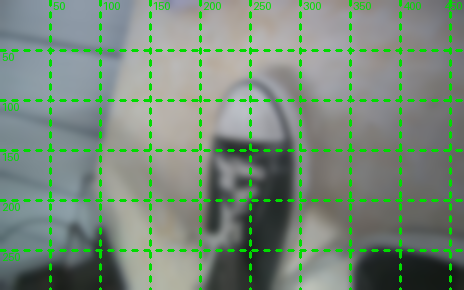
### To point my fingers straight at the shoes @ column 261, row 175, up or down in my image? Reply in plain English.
In the camera picture, the vertical way to aim at the shoes @ column 261, row 175 is up.

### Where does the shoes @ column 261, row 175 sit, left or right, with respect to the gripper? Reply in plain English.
To line up with the shoes @ column 261, row 175, the gripper must shift right.

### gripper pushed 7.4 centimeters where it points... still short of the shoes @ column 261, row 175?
no

